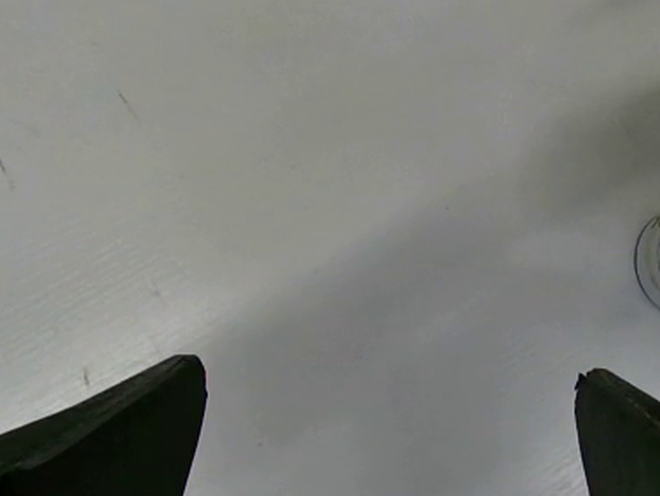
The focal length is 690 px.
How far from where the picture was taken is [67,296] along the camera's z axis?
0.335 metres

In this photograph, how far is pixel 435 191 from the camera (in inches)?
14.50

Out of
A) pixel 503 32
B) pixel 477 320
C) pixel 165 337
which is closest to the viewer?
pixel 165 337

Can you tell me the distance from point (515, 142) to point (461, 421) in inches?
6.19

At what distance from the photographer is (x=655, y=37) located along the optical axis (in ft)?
1.325

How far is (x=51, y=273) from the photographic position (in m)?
0.336

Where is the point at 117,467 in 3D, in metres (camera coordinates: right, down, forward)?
(-0.034, 0.035, 0.112)

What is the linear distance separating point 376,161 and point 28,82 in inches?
6.72

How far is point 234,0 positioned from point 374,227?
137mm

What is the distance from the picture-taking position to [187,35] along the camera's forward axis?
1.196ft

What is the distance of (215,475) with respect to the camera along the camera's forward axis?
1.082 ft

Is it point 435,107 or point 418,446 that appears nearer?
point 418,446

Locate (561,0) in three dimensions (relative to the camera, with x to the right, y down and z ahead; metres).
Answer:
(0.136, -0.145, 0.398)

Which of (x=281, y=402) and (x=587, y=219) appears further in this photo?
(x=587, y=219)

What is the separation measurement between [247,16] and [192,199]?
0.101 m

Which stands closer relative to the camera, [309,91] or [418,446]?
[418,446]

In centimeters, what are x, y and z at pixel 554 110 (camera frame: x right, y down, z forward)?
(12.8, -7.8, 38.6)

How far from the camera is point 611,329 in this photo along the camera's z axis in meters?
0.369

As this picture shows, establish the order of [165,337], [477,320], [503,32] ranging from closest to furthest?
[165,337], [477,320], [503,32]

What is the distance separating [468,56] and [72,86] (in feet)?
0.672

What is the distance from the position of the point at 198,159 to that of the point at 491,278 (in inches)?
6.43

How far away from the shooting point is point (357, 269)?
14.00 inches

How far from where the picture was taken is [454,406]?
0.350 meters
